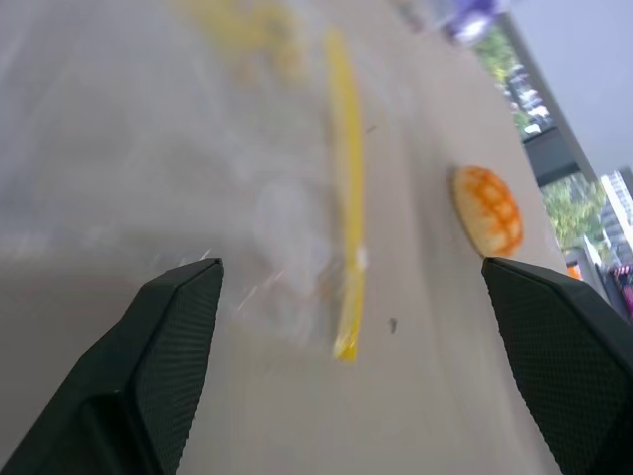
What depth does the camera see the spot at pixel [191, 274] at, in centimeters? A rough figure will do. 8 centimeters.
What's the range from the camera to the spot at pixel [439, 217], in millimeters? 285 millimeters.
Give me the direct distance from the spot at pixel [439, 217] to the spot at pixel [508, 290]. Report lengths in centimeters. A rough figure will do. 20 centimeters.
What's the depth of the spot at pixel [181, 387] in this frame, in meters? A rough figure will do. 0.07 meters.
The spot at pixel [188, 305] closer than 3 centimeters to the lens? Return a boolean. False
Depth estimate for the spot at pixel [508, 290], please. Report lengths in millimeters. 90 millimeters.
